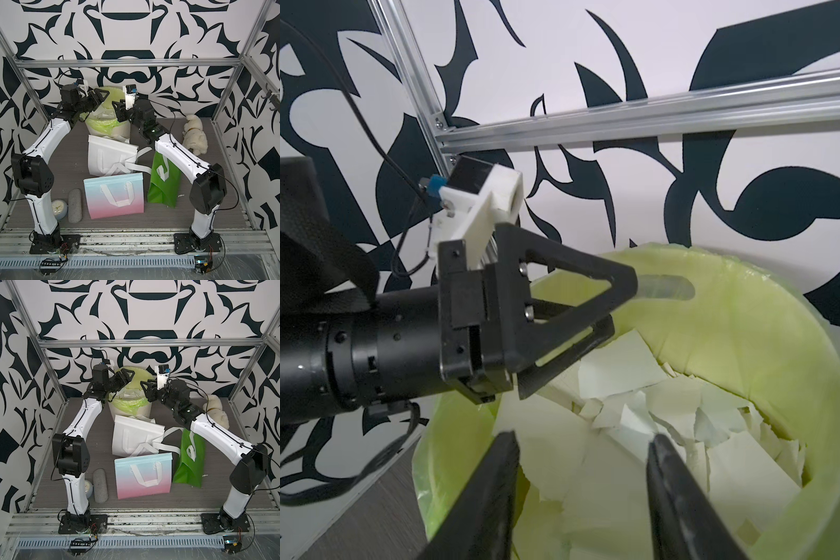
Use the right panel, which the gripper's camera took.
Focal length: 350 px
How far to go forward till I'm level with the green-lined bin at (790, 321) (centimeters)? 15.1cm
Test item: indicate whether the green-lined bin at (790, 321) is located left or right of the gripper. right
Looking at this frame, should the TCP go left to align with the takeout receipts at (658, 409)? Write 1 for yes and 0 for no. 0
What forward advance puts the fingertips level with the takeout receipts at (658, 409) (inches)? 6.7in
